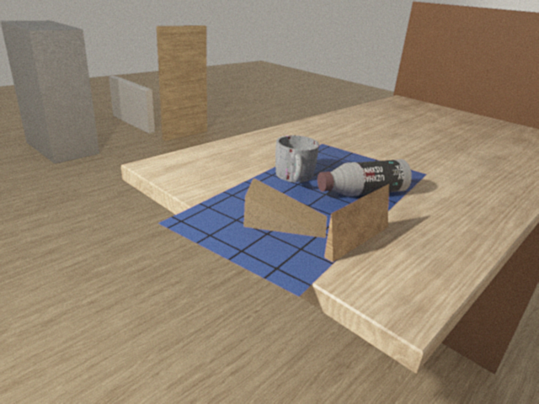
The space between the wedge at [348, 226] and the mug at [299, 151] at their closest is 13.7 centimetres.
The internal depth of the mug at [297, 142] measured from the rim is 5.5 centimetres.
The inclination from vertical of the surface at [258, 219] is 0 deg.
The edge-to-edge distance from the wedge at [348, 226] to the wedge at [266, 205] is 2.6 centimetres.
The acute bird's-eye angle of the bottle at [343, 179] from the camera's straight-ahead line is 69 deg.
